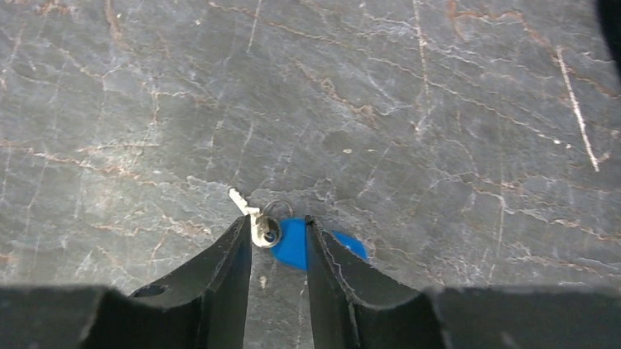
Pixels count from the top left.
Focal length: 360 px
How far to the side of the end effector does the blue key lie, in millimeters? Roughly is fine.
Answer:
right: 5
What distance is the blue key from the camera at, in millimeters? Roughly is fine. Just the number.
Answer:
167
